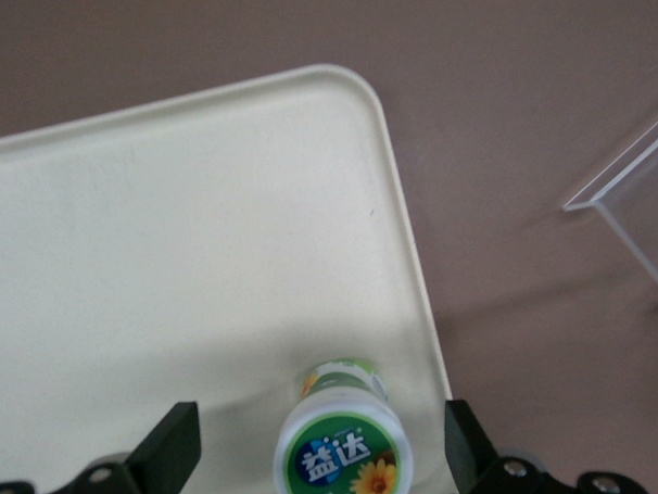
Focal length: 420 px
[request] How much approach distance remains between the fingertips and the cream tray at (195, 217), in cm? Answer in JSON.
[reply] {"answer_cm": 9.7}
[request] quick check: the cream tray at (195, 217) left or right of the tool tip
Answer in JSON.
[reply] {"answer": "left"}
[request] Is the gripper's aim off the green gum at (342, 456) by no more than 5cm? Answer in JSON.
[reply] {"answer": true}
